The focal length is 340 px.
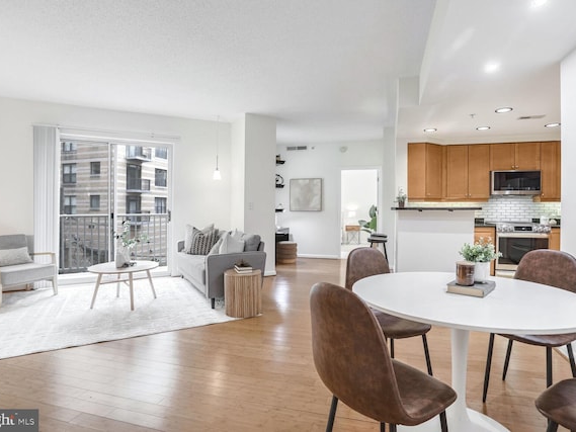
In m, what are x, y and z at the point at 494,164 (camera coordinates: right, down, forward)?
(3.65, -0.91, 6.04)

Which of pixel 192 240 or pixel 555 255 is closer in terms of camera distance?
pixel 555 255

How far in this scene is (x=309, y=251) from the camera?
8.28m

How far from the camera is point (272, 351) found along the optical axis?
2.95 m

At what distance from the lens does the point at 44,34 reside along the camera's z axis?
319 cm

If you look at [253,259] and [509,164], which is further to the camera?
[509,164]

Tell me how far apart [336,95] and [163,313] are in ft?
11.8

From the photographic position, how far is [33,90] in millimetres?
4695

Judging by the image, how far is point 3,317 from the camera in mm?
3807

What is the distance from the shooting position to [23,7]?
2755mm

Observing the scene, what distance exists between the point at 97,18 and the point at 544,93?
4.41 metres

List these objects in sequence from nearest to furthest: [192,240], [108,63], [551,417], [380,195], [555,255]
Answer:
[551,417] < [555,255] < [108,63] < [192,240] < [380,195]

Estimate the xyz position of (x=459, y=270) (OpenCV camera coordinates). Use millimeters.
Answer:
(893, 285, 1788)

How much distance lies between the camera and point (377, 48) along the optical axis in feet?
10.9

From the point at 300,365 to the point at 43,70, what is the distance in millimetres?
4285

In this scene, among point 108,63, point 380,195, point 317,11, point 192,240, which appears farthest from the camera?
point 380,195

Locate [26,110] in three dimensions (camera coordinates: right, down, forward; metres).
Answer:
(-3.81, -1.54, 5.08)

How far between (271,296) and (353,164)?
4.32 m

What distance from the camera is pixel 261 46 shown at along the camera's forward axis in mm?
3312

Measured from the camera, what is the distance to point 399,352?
290 centimetres

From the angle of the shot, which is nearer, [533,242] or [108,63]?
[108,63]

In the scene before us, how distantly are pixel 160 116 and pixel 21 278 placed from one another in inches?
125

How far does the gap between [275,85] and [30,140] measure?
371 centimetres
